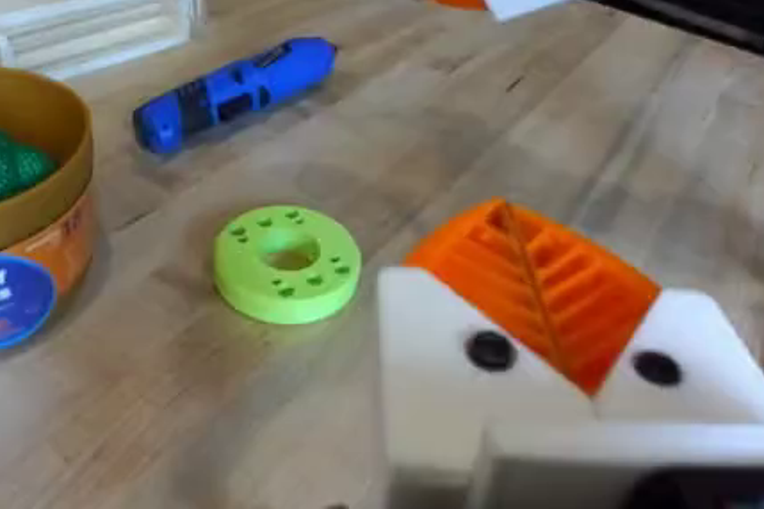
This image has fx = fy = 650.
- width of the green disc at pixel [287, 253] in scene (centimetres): 8.6
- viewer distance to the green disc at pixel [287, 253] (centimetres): 40.7
